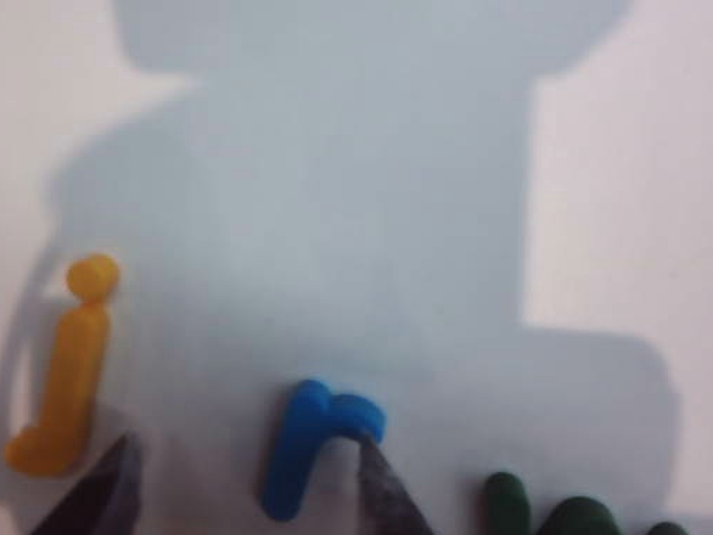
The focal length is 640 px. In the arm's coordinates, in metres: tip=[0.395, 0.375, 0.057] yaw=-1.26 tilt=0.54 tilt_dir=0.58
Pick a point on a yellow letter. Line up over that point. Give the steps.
Yellow letter: pixel (73, 371)
Going straight down, the gripper lands at: (268, 412)
Error right in the picture ≈ -0.033 m
Error up in the picture ≈ 0.006 m
Picture right, in the arm's axes = (cos(yaw), sin(yaw)) = (cos(-1.26), sin(-1.26)) = (0.306, -0.952)
Picture up, in the arm's axes = (-sin(yaw), cos(yaw)) = (0.952, 0.306)
Move = error right · picture right + error up · picture up = -0.033 · (0.306, -0.952) + 0.006 · (0.952, 0.306) = (-0.004, 0.033) m
New position = tip + move = (0.395, 0.375) + (-0.004, 0.033) = (0.391, 0.408) m
Distance to move = √((-0.004)² + 0.033²) = 0.033 m
Lined up before moving (within 0.02 m)? 0.033 ≥ 0.02, so no
